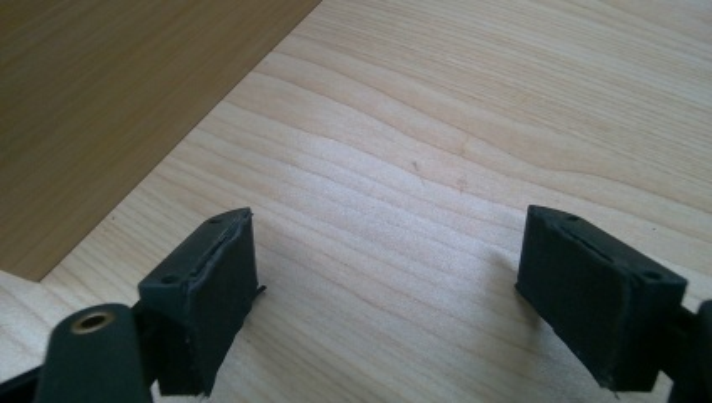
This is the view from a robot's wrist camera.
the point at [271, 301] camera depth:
0.100 metres
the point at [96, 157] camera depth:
0.103 metres
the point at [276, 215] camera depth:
0.113 metres
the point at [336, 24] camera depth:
0.161 metres
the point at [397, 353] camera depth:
0.094 metres
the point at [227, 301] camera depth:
0.071 metres
